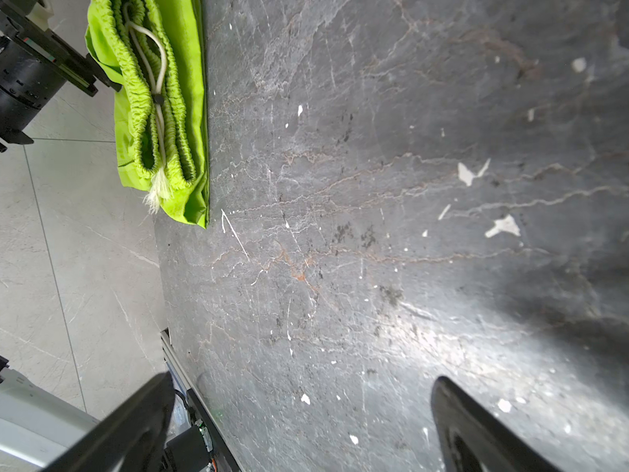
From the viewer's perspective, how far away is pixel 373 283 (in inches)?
6.15

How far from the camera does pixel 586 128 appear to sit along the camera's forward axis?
0.087 m

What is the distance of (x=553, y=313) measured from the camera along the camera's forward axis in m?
0.100

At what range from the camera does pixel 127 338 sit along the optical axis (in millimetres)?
622

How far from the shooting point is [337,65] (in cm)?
15.0

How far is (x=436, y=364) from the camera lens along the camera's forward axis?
0.136 meters

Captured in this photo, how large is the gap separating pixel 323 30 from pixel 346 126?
55mm

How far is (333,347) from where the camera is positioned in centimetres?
19.1

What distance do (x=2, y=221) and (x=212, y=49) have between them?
0.524 metres

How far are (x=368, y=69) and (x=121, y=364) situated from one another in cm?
78.8

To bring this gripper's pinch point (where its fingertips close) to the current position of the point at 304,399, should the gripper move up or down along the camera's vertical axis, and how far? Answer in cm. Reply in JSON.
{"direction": "down", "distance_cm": 8.1}

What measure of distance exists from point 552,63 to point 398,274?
3.79 inches

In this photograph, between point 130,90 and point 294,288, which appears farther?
point 130,90

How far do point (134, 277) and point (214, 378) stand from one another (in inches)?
14.41

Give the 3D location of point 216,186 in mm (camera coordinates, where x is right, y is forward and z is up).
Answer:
(-111, 291, 51)

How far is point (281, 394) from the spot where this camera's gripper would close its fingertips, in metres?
0.191

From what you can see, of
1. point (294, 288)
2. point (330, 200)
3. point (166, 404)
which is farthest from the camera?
point (294, 288)

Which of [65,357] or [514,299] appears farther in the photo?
[65,357]

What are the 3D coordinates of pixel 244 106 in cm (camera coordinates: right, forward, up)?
(-6.1, 22.5, 10.4)

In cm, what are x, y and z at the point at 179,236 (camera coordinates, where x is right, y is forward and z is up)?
(-21.8, 41.8, -0.2)

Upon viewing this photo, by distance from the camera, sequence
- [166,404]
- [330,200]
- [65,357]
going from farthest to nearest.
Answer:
[65,357] > [330,200] > [166,404]

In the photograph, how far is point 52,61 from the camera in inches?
12.10

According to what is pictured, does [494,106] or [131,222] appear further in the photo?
[131,222]

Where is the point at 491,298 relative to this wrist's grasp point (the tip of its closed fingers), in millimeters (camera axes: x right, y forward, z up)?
(79, 20, 26)

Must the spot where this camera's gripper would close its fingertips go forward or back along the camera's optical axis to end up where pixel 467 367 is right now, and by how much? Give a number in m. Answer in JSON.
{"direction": "forward", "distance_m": 0.031}

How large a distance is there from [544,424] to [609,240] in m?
0.071

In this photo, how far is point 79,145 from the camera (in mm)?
508
